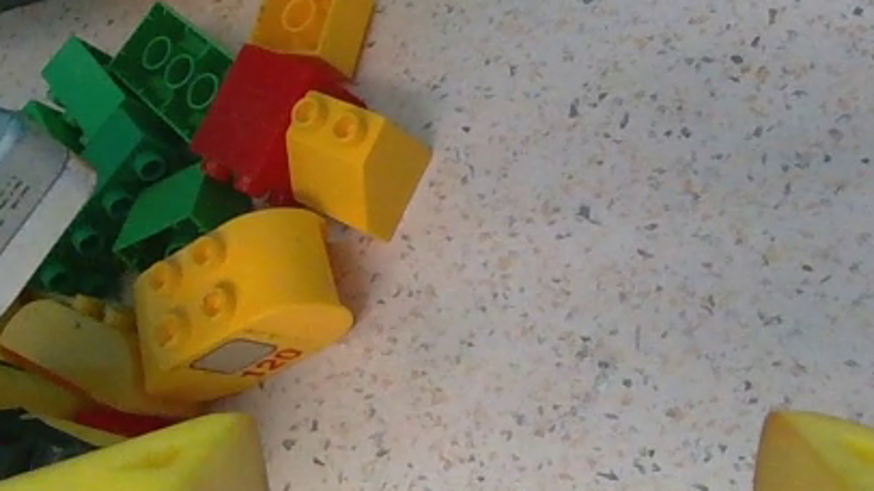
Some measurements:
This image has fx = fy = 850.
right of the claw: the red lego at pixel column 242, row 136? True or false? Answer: False.
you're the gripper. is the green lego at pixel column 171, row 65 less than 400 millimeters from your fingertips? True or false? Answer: True.
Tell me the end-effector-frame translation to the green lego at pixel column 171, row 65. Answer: 117 millimeters left, 34 millimeters down, 209 millimeters forward.
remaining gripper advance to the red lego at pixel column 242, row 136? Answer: 162 millimeters.
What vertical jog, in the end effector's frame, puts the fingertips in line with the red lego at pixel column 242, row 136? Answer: 39 millimeters down.
